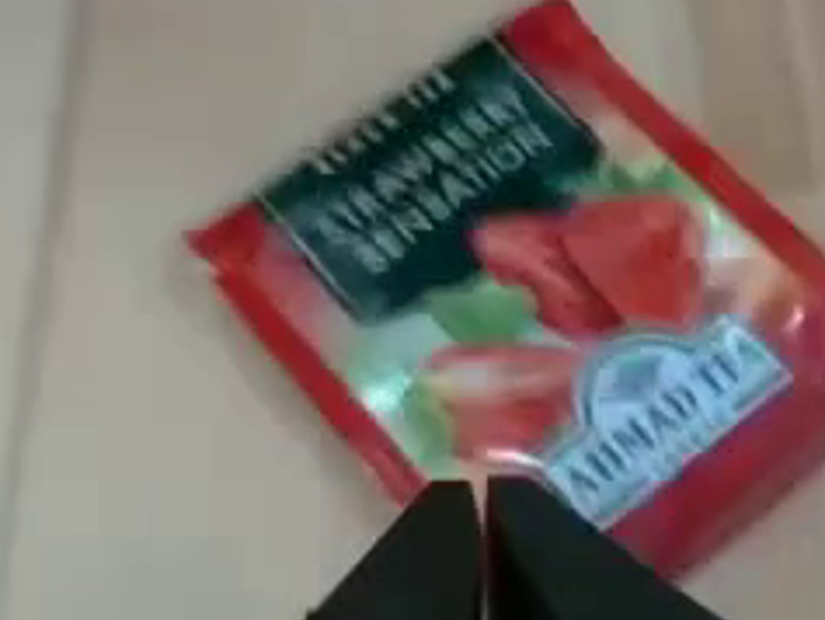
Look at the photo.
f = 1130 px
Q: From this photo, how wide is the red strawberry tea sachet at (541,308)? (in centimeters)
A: 6.3 cm.
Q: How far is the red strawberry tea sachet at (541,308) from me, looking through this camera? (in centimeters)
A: 14.8 cm.
